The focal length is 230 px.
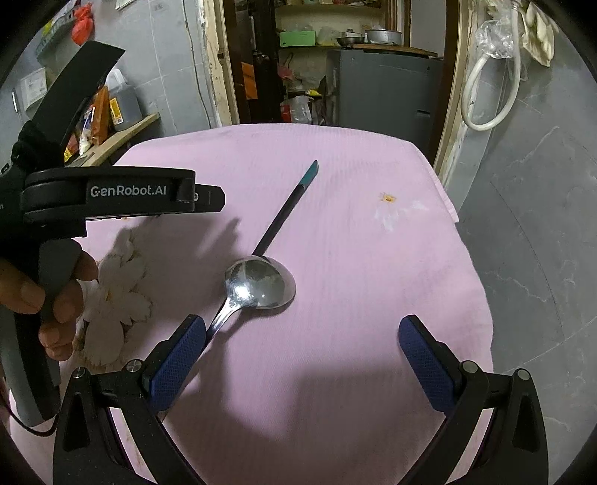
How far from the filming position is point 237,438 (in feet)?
0.28

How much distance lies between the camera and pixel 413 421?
0.09m

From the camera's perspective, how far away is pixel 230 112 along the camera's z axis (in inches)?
22.38

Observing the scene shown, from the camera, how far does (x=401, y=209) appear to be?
18.5 centimetres

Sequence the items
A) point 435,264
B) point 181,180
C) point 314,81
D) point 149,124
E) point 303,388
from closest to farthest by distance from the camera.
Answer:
point 181,180, point 303,388, point 435,264, point 149,124, point 314,81

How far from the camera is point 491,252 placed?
518 millimetres

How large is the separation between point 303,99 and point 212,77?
3.376 feet

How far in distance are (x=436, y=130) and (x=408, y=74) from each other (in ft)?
1.03

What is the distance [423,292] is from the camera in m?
0.13

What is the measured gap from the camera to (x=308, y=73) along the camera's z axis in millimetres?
1387

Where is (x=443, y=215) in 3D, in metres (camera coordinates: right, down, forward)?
(0.133, -0.033, 0.181)

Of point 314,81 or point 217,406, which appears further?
point 314,81

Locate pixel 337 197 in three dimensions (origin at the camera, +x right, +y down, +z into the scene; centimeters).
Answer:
(3.2, -4.7, 19.6)

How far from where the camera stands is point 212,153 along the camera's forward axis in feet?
0.82

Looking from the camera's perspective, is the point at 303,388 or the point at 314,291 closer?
the point at 303,388

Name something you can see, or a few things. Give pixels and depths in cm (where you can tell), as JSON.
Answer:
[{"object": "shiny steel spoon", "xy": [257, 285], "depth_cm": 12.9}, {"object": "back shelf", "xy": [323, 47]}]

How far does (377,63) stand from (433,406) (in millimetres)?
1017

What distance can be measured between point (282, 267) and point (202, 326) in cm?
6.3
